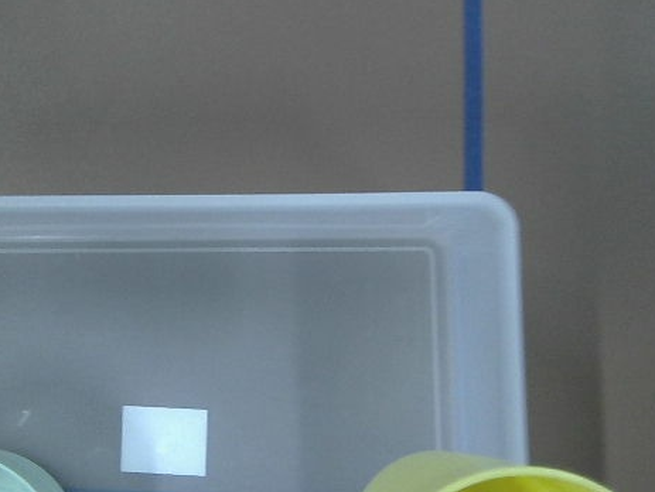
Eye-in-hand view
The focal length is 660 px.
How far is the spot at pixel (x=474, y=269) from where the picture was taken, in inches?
14.6 in
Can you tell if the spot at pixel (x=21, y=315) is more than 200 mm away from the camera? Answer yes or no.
yes
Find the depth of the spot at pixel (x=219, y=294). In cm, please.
37.2 cm
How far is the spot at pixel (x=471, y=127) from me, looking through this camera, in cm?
38.5 cm
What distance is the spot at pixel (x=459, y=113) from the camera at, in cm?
38.6 cm
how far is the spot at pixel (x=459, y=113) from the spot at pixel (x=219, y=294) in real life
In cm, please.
17.3 cm
